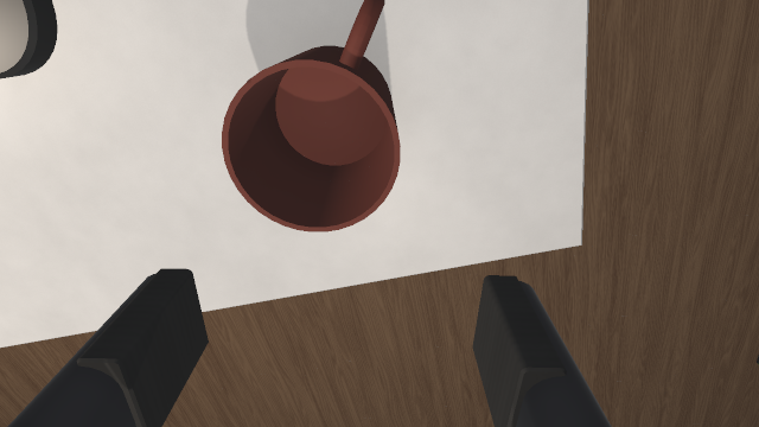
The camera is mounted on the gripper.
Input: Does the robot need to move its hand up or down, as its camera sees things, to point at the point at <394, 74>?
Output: Up.
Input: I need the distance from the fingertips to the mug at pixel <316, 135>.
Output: About 0.206 m.
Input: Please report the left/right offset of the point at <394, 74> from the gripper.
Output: Right 0.019 m.
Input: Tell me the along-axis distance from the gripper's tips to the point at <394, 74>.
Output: About 0.206 m.
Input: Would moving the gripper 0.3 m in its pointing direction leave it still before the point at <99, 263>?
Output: No.
